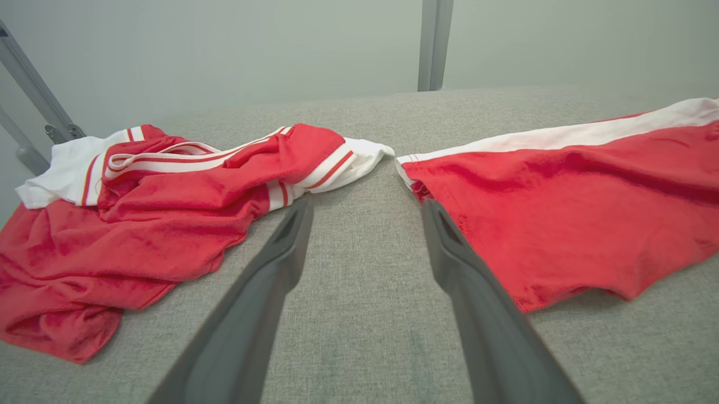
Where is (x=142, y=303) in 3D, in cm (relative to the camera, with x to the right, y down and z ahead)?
(-13.3, 6.7, 16.2)

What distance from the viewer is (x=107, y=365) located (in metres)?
0.148

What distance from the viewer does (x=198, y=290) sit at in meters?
0.176

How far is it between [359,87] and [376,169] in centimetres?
50.2

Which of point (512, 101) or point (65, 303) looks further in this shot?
point (512, 101)

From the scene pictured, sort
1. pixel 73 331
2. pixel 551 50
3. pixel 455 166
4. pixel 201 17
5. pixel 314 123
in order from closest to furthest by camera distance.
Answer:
pixel 73 331, pixel 455 166, pixel 314 123, pixel 201 17, pixel 551 50

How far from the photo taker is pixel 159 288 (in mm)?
171

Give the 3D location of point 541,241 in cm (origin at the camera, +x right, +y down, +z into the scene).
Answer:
(12.1, 3.2, 18.2)

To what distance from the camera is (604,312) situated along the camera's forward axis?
15.3 centimetres

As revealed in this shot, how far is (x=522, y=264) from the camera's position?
17.2 centimetres

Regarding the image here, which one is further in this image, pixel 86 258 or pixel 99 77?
pixel 99 77

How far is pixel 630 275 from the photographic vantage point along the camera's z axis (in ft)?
0.517

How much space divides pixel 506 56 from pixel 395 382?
0.784 metres

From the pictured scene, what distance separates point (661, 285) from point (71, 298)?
1.147 feet

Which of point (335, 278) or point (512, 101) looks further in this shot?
point (512, 101)

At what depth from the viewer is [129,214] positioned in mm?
197

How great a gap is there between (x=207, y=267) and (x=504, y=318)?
178mm

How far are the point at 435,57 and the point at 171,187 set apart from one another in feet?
2.121

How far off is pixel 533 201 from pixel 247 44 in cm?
62.5

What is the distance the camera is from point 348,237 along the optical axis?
19.9cm

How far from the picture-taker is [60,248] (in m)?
0.189

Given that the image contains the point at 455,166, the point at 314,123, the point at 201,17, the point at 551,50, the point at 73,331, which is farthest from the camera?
the point at 551,50

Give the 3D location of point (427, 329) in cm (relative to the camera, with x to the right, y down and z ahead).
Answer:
(3.8, 7.7, 15.5)
